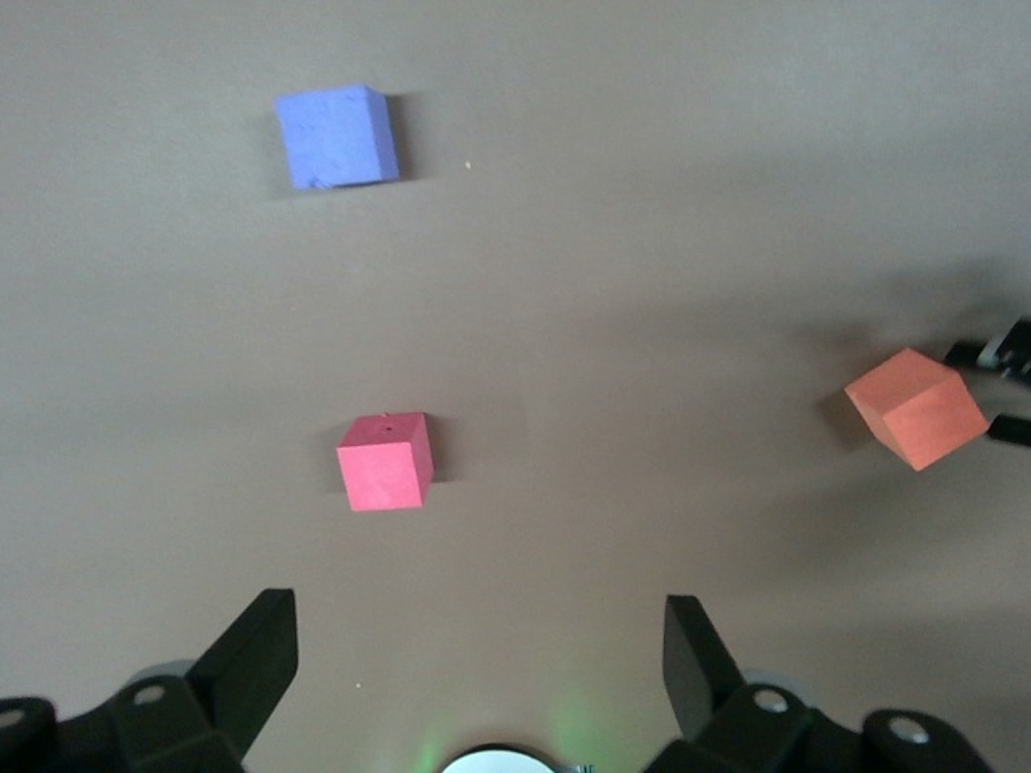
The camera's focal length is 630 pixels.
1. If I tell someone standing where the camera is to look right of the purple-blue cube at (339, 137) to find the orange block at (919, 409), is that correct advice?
yes
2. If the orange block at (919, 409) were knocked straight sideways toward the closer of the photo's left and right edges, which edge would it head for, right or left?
right
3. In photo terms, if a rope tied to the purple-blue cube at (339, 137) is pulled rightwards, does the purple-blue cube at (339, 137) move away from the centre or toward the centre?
toward the centre
